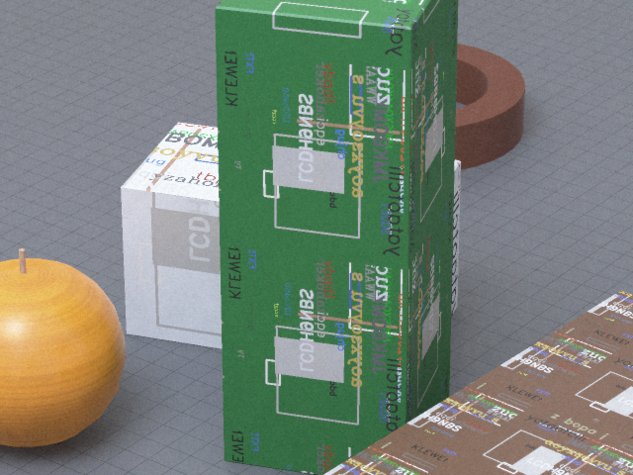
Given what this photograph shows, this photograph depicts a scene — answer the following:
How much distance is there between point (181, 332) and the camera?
1.20m

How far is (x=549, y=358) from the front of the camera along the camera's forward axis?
1.07 meters

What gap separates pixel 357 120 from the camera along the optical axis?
1033 mm

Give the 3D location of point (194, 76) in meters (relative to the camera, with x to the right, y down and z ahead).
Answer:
(-0.065, -0.085, 1.463)

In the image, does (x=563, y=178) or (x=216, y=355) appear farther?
(x=563, y=178)

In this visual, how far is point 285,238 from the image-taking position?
3.491 ft

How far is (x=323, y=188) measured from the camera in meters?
1.05

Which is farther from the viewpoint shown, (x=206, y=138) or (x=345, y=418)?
(x=206, y=138)

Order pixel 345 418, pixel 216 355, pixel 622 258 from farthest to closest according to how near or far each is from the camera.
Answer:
pixel 622 258, pixel 216 355, pixel 345 418

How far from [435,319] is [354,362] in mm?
52

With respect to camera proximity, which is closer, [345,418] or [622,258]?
[345,418]

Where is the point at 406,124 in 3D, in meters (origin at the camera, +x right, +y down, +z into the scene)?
(0.033, -0.042, 1.028)

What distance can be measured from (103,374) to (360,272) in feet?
0.39

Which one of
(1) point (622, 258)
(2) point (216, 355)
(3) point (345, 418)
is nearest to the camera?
(3) point (345, 418)

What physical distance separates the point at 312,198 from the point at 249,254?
0.123 ft

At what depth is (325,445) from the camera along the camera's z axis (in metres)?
1.10

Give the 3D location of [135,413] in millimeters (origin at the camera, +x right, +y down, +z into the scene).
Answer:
(-75, 73, 1153)

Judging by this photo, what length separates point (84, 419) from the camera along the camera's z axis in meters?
1.11

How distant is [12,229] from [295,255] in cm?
27.4

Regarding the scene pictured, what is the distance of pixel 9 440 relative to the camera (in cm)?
110.7

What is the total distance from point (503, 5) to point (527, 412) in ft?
1.80

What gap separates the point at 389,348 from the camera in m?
1.07
